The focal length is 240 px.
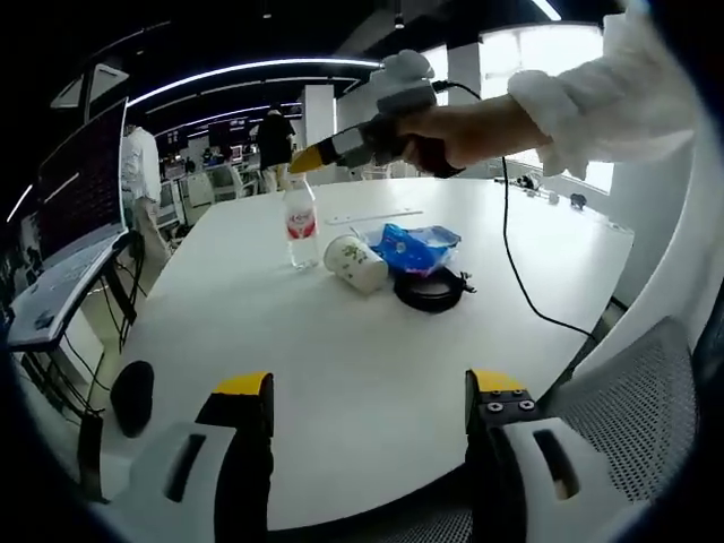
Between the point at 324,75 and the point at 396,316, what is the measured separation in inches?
233.26

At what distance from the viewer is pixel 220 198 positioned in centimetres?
240.2

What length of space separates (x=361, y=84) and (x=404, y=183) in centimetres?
526.9

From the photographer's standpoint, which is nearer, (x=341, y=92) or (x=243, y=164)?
(x=243, y=164)

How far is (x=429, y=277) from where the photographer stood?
14.86 inches

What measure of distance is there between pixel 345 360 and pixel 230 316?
18.7 centimetres

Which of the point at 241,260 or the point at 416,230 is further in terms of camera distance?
the point at 416,230

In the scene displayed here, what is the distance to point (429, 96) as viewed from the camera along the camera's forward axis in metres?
0.194

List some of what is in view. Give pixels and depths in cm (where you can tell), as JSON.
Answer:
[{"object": "water bottle", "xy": [300, 223]}, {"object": "grey mesh chair", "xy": [634, 419]}, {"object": "black coiled ring", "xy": [430, 292]}, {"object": "paper cup", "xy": [354, 261], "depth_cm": 33.6}, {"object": "white table", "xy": [338, 362], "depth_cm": 24.3}, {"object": "blue packet", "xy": [416, 246], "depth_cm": 39.1}]

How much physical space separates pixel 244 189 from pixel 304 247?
2.746 metres

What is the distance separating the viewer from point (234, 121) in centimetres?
252.6

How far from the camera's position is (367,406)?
19.6 centimetres

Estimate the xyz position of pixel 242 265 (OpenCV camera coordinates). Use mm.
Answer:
(-252, -7, 429)

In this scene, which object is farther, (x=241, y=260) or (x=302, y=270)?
(x=241, y=260)

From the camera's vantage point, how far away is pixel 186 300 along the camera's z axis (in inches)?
12.73

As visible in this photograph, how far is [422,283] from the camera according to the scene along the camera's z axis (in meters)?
0.365

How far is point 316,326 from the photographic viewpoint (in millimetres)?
292

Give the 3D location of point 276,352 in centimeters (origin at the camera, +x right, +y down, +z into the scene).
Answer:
(-10.7, 9.7, 25.0)
